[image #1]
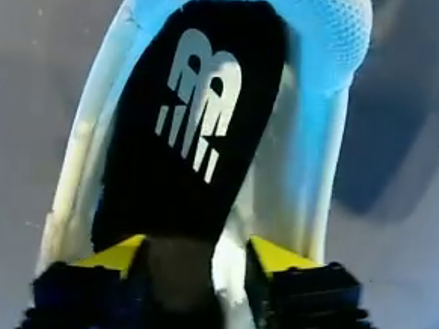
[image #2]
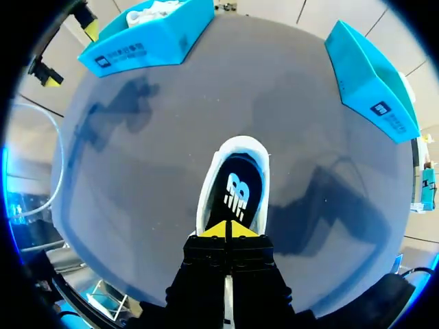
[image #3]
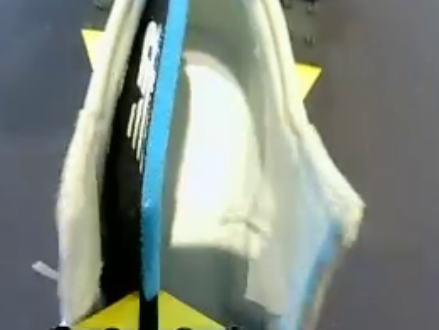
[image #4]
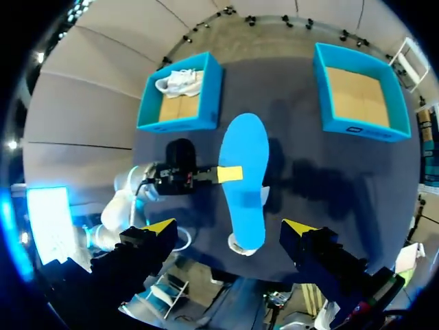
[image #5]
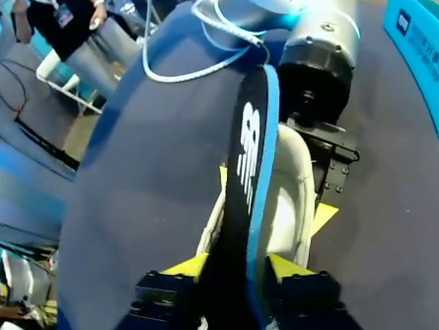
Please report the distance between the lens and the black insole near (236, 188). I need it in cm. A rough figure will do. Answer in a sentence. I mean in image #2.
The distance from the camera to the black insole near (236, 188) is 15 cm.
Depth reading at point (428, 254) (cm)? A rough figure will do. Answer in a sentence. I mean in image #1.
The distance between the camera and point (428, 254) comes out to 23 cm.
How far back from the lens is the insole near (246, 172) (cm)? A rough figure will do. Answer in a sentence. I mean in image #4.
The insole near (246, 172) is at a depth of 24 cm.
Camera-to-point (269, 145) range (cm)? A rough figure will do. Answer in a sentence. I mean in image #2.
Point (269, 145) sits 25 cm from the camera.
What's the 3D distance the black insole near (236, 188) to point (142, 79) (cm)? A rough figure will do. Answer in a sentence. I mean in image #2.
The 3D distance between the black insole near (236, 188) and point (142, 79) comes to 35 cm.
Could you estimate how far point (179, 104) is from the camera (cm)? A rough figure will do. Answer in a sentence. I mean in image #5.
From the lens, point (179, 104) is about 33 cm away.
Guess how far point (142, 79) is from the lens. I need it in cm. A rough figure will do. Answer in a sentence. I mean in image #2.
From the look of it, point (142, 79) is 26 cm from the camera.
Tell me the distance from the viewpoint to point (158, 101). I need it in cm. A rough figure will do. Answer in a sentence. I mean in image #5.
The estimated depth of point (158, 101) from the camera is 35 cm.
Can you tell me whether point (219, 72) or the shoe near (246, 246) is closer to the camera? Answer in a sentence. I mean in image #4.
Of the two, point (219, 72) and the shoe near (246, 246), the one nearest the camera is the shoe near (246, 246).
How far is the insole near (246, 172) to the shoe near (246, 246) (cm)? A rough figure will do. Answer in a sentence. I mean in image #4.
The segment joining the insole near (246, 172) and the shoe near (246, 246) has a length of 14 cm.
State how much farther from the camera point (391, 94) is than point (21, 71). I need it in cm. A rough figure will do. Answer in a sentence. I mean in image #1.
Subtracting the depth of point (21, 71) from that of point (391, 94) gives 3 cm.
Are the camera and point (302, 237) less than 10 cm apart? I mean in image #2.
Nope
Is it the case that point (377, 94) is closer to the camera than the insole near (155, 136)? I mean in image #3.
Nope
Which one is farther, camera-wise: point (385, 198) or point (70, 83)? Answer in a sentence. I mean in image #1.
Comparing point (385, 198) with point (70, 83), the object at greater depth is point (385, 198).
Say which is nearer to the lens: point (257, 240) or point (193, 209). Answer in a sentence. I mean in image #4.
When point (257, 240) and point (193, 209) are compared by distance to the camera, the closer is point (257, 240).
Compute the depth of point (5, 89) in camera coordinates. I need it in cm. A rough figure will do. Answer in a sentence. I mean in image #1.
Point (5, 89) appears at a camera distance of 14 cm.
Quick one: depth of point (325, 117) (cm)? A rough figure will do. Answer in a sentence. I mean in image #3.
Relative to the camera, point (325, 117) sits at a depth of 21 cm.
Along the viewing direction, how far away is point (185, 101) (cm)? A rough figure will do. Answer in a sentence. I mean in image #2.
The distance between the camera and point (185, 101) comes out to 25 cm.
